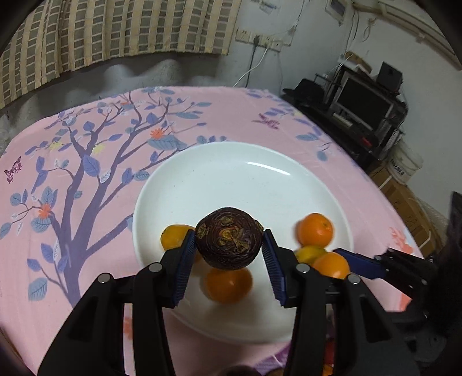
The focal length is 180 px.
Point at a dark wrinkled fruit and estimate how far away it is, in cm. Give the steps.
Pixel: (228, 235)
Opposite edges: (195, 233), (261, 244)
Span in the image = √((261 - 195)² + (244 - 233)²) = 67 px
True span ≈ 4.3 cm
Depth = focal length × true span / span in the image = 180 × 4.3 / 67 = 11.6 cm
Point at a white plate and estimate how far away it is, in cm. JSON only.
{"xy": [254, 179], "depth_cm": 25.5}
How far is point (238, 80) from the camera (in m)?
0.94
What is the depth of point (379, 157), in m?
0.68
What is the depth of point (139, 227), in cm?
14.7
